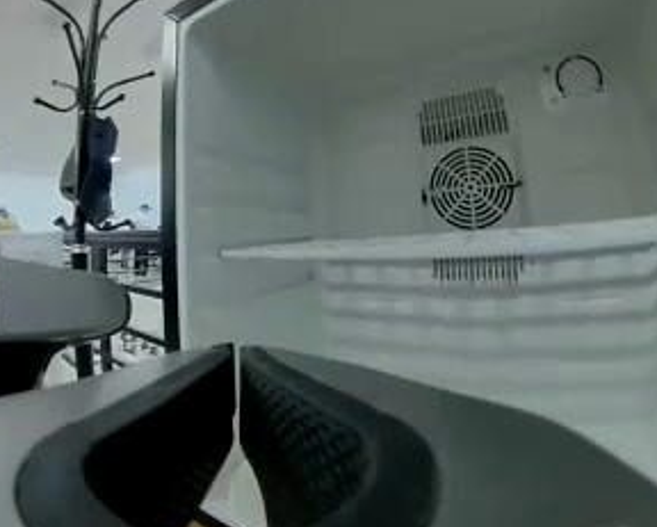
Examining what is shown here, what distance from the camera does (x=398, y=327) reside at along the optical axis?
0.396 m

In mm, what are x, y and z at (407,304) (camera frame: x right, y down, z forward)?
(85, 45, 389)

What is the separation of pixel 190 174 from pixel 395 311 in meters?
0.260

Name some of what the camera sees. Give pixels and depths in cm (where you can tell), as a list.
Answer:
- wire shelf (480,252)
- coat rack (90,94): 87.7 cm
- small white fridge (505,158): 33.8 cm
- round fan grille (471,188): 35.6 cm

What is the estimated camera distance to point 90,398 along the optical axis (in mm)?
67

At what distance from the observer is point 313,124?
0.418 m

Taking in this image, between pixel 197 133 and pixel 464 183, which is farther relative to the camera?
pixel 464 183

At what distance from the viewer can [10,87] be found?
339.8cm

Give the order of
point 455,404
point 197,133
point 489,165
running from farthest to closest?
point 489,165, point 197,133, point 455,404

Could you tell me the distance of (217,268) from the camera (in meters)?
0.295

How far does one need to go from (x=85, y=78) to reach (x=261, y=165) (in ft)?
3.453

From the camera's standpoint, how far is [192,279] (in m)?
0.273

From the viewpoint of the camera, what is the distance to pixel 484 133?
342 millimetres

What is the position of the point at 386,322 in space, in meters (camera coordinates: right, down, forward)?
(0.064, 0.066, 0.400)

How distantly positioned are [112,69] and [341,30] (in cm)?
613.0

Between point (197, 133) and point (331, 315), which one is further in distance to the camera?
point (331, 315)

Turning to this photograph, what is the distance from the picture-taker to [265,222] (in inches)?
13.79

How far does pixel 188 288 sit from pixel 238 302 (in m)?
0.058
